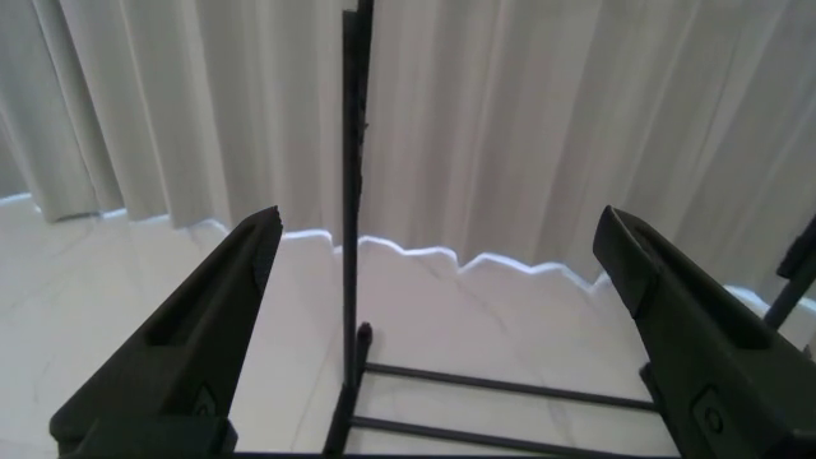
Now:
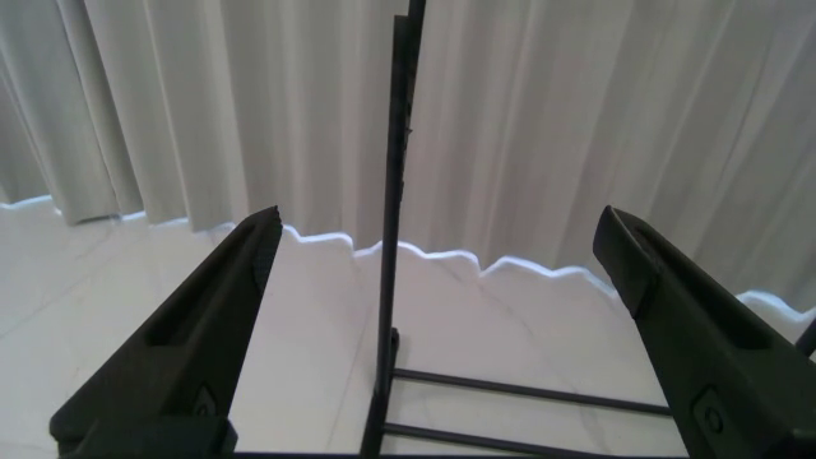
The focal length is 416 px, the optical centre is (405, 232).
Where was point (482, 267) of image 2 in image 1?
[460, 263]
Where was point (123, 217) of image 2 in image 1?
[103, 214]
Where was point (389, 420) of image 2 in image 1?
[357, 413]
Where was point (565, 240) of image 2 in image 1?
[543, 237]
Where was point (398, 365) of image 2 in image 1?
[370, 359]
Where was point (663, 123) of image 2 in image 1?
[635, 119]
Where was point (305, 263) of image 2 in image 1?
[285, 259]
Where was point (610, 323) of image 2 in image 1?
[585, 318]
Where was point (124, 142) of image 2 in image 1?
[103, 139]
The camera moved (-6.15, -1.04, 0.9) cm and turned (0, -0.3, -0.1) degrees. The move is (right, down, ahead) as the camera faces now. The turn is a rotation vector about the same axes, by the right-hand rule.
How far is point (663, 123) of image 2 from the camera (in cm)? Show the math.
In image 1: (635, 119)
Lens distortion: small
With the camera's turn undone = (635, 119) rotated by (0, 0.3, 0.1) degrees = (638, 119)
Disparity in x = 638 - 663 = -25 px
Pixels from centre = 638 - 405 = 233 px
Depth = (focal length * move right - pixels from centre * move ahead) / disparity = (416 * (-6.15) - 233 * 0.9) / (-25) = (-2558.4 - 209.7) / (-25) = -2768.1 / (-25) = 110.7 cm
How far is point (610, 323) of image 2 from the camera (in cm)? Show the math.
In image 1: (585, 318)
Lens distortion: small
With the camera's turn undone = (585, 318) rotated by (0, 0.3, 0.1) degrees = (587, 319)
Disparity in x = 587 - 610 = -23 px
Pixels from centre = 587 - 405 = 182 px
Depth = (focal length * move right - pixels from centre * move ahead) / disparity = (416 * (-6.15) - 182 * 0.9) / (-23) = (-2558.4 - 163.8) / (-23) = -2722.2 / (-23) = 118.4 cm
